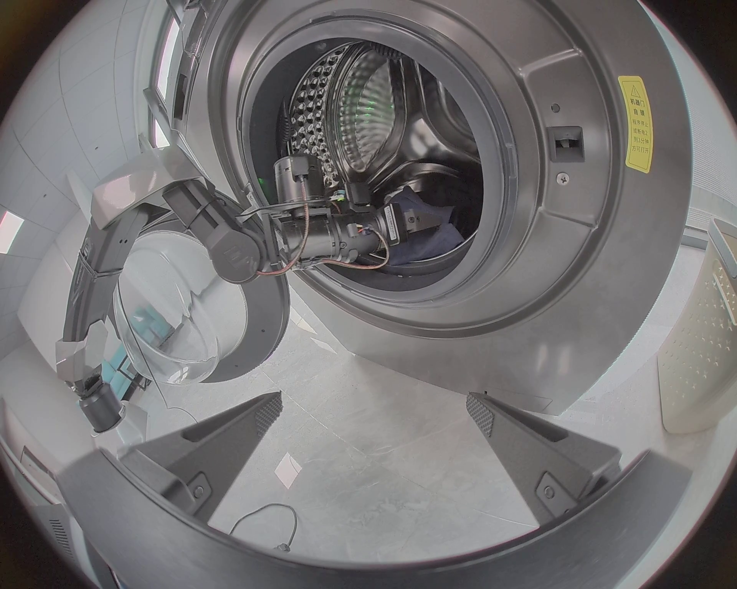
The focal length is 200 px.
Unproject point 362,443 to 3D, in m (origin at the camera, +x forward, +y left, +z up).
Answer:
(0.412, 0.017, -0.369)

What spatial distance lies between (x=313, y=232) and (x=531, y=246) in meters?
0.191

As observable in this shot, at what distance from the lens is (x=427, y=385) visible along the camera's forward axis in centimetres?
46.1

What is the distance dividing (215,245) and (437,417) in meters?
0.505

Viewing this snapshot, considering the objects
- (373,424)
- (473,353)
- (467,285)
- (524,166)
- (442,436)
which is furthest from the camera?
(373,424)

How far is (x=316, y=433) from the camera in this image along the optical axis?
475 millimetres

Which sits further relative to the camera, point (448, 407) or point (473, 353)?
point (448, 407)

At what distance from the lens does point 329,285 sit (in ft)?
1.177

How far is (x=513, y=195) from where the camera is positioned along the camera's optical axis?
0.341 feet

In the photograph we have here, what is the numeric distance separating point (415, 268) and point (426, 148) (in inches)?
10.19

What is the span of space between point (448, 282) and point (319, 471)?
0.545 m

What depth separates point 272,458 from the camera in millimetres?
451

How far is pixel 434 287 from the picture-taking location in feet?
0.698

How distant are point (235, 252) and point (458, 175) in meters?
0.404

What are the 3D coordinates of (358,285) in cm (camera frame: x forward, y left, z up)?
(30.7, 1.8, 1.2)

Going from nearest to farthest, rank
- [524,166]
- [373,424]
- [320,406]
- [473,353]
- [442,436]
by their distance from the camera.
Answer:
[524,166] → [473,353] → [442,436] → [373,424] → [320,406]

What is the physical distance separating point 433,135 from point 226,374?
67.7cm

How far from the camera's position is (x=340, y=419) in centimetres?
48.4

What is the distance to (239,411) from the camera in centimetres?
6.6

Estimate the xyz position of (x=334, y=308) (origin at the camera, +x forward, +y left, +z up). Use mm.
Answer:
(404, 71, -31)

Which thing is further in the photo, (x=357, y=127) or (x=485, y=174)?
(x=357, y=127)

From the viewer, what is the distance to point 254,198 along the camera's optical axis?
0.274 meters
